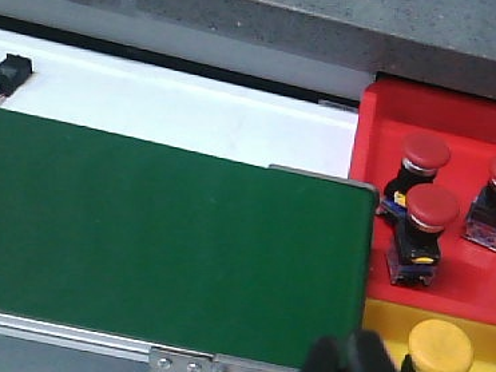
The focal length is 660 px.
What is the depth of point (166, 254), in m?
0.387
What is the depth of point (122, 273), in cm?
37.2
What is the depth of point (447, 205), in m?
0.451
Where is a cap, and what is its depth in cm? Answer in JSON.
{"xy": [437, 343], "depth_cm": 37.3}
